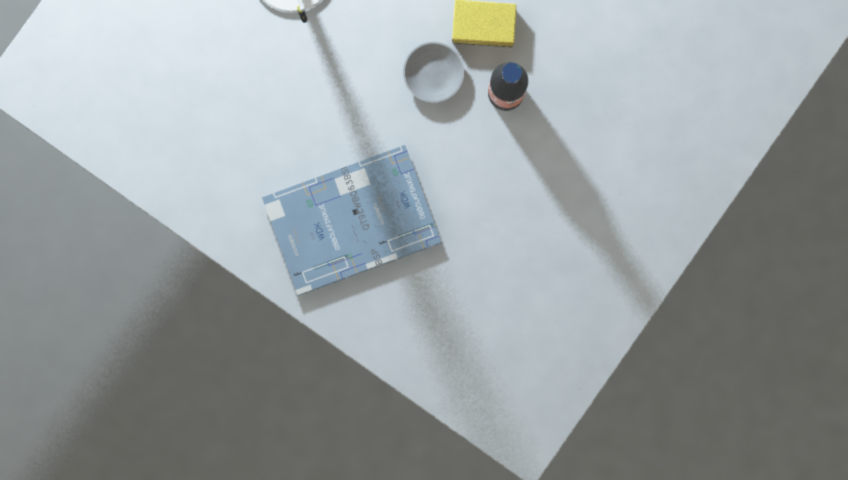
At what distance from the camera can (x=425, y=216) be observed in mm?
3154

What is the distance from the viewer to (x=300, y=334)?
3885 mm

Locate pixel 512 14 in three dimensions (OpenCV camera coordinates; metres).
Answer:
(0.144, -0.367, 3.153)

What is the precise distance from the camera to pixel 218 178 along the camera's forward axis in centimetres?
317.9

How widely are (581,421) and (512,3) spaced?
105.0 cm

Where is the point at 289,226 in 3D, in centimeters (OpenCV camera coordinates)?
(-21.9, -2.2, 315.4)

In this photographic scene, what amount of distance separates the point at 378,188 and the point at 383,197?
0.017 m

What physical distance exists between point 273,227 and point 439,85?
35.9cm

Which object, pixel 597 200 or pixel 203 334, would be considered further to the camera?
pixel 203 334

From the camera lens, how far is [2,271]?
3894mm

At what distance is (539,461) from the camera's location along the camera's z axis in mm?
3150

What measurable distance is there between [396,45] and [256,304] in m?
0.879

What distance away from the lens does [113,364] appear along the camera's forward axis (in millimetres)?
3882

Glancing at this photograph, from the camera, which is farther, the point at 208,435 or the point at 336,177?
the point at 208,435

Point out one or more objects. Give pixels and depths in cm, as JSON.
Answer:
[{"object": "sponge", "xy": [484, 23], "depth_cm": 315.2}, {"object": "bottle", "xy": [507, 86], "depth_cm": 300.4}]

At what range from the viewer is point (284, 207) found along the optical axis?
124.25 inches

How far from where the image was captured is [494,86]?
9.966ft
